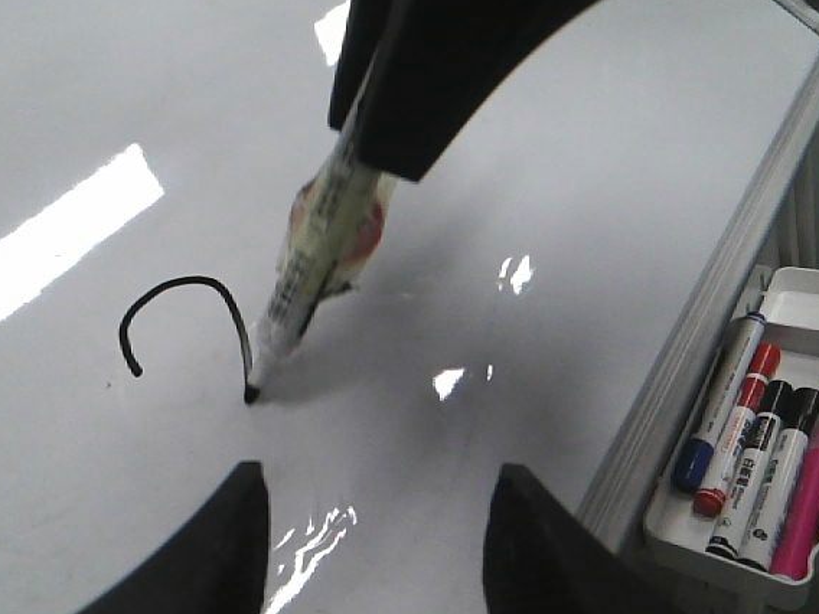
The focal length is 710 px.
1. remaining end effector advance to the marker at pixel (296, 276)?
around 10 centimetres
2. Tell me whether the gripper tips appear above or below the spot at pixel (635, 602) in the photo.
above
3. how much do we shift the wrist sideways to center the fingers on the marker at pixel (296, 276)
left 2 centimetres
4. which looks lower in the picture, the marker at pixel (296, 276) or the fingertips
the fingertips
